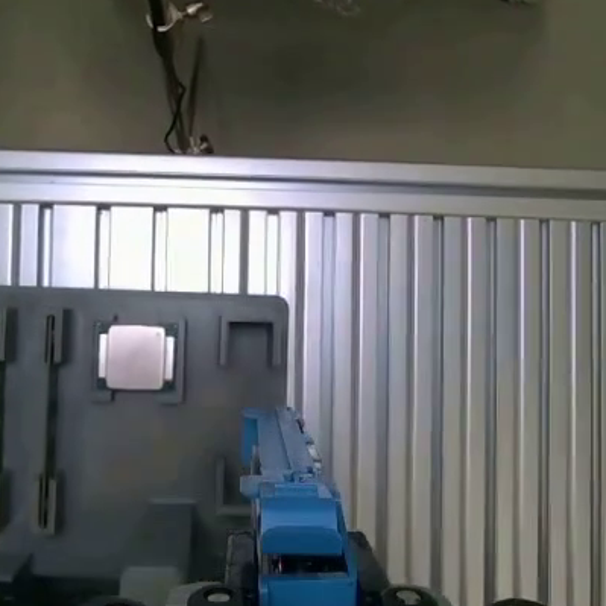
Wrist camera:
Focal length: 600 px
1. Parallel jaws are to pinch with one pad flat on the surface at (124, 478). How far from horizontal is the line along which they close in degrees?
Around 89 deg.
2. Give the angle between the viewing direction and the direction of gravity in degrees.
Around 10 deg.
